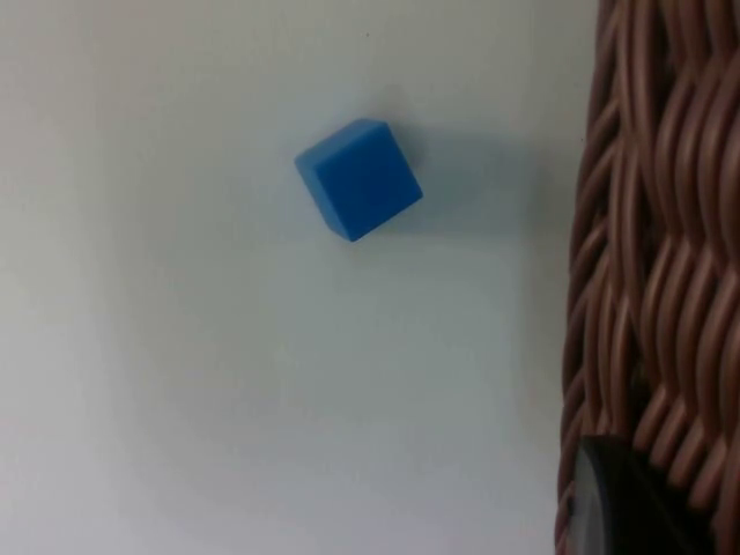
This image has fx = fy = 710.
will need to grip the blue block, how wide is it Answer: approximately 3.5 cm
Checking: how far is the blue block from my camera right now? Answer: approximately 23.6 cm
